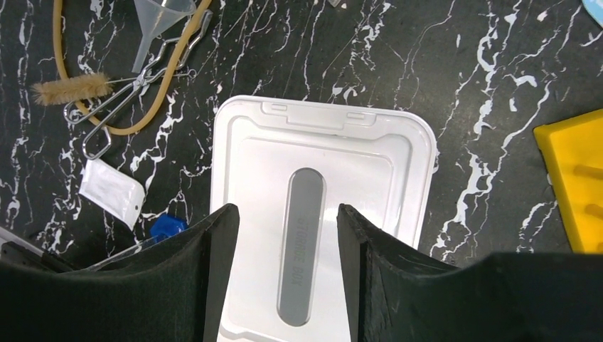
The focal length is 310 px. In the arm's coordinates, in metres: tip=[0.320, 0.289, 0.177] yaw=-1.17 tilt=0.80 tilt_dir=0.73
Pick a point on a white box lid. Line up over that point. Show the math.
White box lid: pixel (249, 164)
Spot straight below the gripper: (340, 173)
Offset right in the picture ~ -0.093 m
Offset up in the picture ~ 0.006 m
Picture right, in the arm's axes = (cos(yaw), sin(yaw)) = (cos(-1.17), sin(-1.17)) = (0.390, -0.921)
Picture up, in the arm's axes = (-sin(yaw), cos(yaw)) = (0.921, 0.390)
Move = offset right * picture right + offset up * picture up = -0.093 * (0.390, -0.921) + 0.006 * (0.921, 0.390) = (-0.031, 0.088) m
Goal = tip + move = (0.320, 0.289) + (-0.031, 0.088) = (0.289, 0.377) m
Distance to move = sqrt((-0.031)**2 + 0.088**2) = 0.093 m
Lined up before moving (within 0.02 m)? 0.093 >= 0.02, so no
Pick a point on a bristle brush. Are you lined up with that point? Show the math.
Bristle brush: pixel (71, 89)
Spot straight below the gripper: (340, 173)
Offset right in the picture ~ -0.311 m
Offset up in the picture ~ 0.087 m
Picture right, in the arm's axes = (cos(yaw), sin(yaw)) = (cos(-1.17), sin(-1.17)) = (0.390, -0.921)
Picture up, in the arm's axes = (-sin(yaw), cos(yaw)) = (0.921, 0.390)
Move = offset right * picture right + offset up * picture up = -0.311 * (0.390, -0.921) + 0.087 * (0.921, 0.390) = (-0.041, 0.320) m
Goal = tip + move = (0.320, 0.289) + (-0.041, 0.320) = (0.279, 0.609) m
Distance to move = sqrt((-0.041)**2 + 0.320**2) = 0.323 m
Lined up (within 0.02 m)? 0.323 >= 0.02, so no
